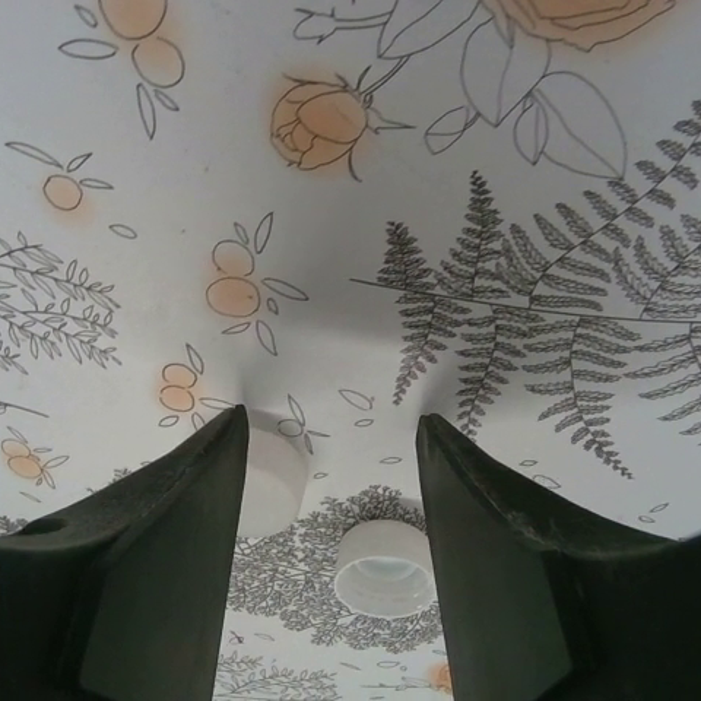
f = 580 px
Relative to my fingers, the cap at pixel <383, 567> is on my right.
